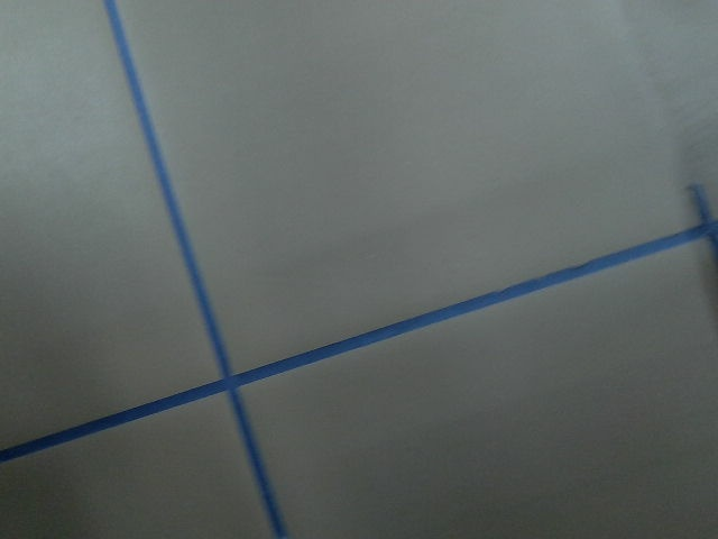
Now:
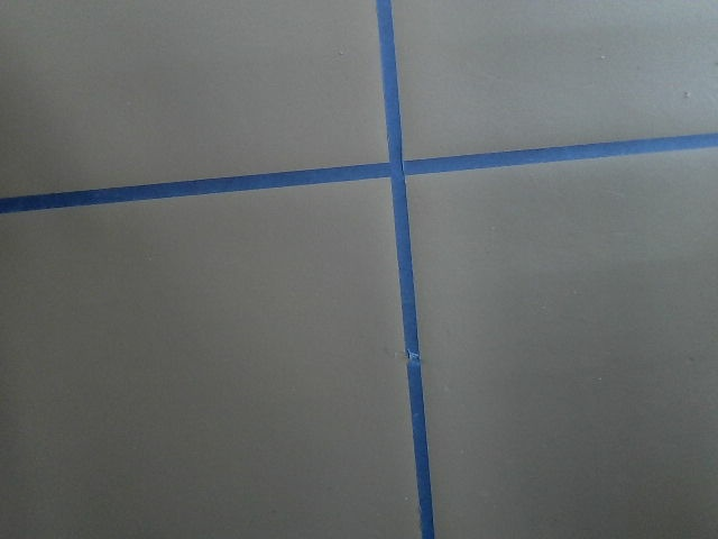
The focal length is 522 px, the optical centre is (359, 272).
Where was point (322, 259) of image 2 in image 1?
[186, 470]
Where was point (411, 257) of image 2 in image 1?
[257, 454]
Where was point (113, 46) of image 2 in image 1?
[11, 338]
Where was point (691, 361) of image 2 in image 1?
[539, 503]
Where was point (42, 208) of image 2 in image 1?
out of view
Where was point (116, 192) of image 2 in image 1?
[27, 446]
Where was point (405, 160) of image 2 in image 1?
[235, 374]
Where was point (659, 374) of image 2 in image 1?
[511, 521]
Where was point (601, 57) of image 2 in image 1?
[374, 256]
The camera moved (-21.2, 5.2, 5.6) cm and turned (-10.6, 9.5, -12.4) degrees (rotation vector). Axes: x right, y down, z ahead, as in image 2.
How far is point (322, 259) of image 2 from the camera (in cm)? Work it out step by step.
Match in image 1: (186, 470)
Lens distortion: small
With the camera's turn undone = (186, 470) rotated by (10.6, -9.5, 12.4) degrees = (64, 325)
Shift in x = 64 - 322 = -258 px
Pixels from centre = 64 - 359 = -295 px
Depth = (focal length · move right - pixels from centre · move ahead) / shift = (522 · (-21.2) - (-295) · 5.6) / (-258) = (-11066.4 - (-1652)) / (-258) = -9414.4 / (-258) = 36.5 cm
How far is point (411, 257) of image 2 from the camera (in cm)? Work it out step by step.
Match in image 1: (257, 454)
Lens distortion: small
With the camera's turn undone = (257, 454) rotated by (10.6, -9.5, 12.4) degrees = (143, 323)
Shift in x = 143 - 411 = -268 px
Pixels from centre = 143 - 359 = -216 px
Depth = (focal length · move right - pixels from centre · move ahead) / shift = (522 · (-21.2) - (-216) · 5.6) / (-268) = (-11066.4 - (-1209.6)) / (-268) = -9856.8 / (-268) = 36.8 cm
